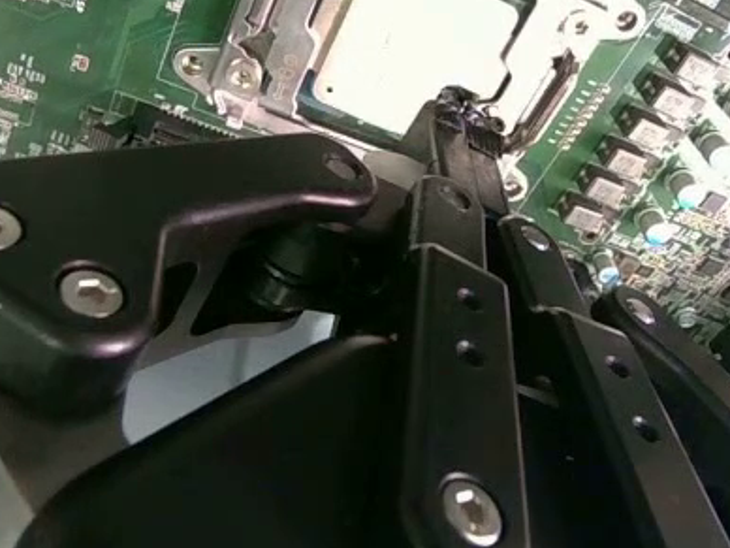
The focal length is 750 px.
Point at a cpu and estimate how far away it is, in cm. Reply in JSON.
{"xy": [412, 32], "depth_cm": 17.7}
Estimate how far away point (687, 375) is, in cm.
10.7
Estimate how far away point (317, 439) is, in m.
0.07
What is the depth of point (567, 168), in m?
0.21
